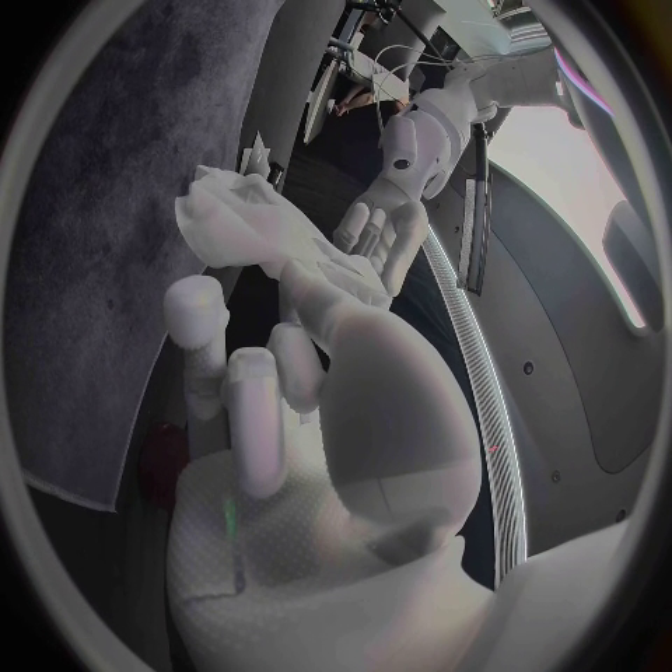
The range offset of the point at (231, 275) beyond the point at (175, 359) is 0.5 feet.
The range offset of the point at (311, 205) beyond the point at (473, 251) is 2.9 feet.
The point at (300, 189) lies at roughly 5.0 feet from the camera.
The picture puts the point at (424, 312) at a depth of 4.7 feet.
